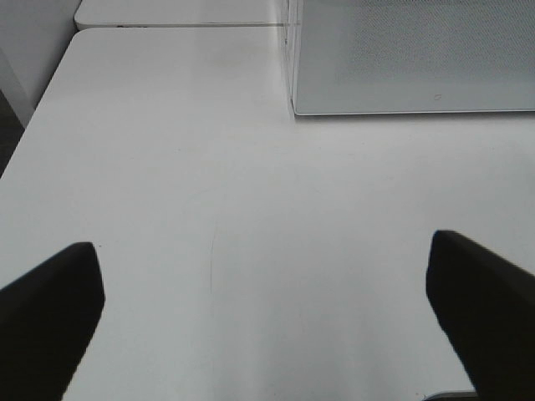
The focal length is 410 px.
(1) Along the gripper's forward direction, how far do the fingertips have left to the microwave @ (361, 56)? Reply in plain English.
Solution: Looks like 15.1 in.
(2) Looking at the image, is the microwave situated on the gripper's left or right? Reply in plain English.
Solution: The answer is right.
